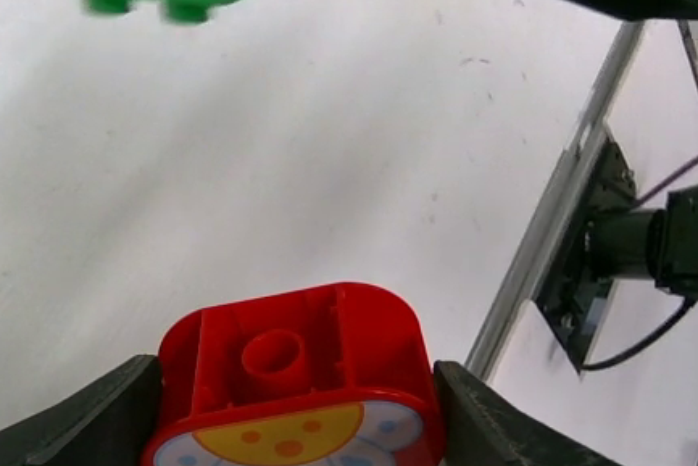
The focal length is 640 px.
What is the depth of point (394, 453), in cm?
13.0
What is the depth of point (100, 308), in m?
0.284
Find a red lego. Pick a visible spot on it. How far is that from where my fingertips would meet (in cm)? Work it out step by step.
Where the fingertips would meet: at (295, 374), depth ≈ 14.9 cm
Red lego: at (300, 405), depth ≈ 12.2 cm
Forward = object depth - fingertip depth = 12.2 - 14.9 = -2.7 cm
Right of the fingertips ≈ 0.2 cm
Down from the fingertips ≈ 0.3 cm
Distance = sqrt(forward^2 + right^2 + down^2) = sqrt((-2.7)^2 + 0.2^2 + 0.3^2) = 2.7 cm
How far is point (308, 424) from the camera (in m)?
0.123
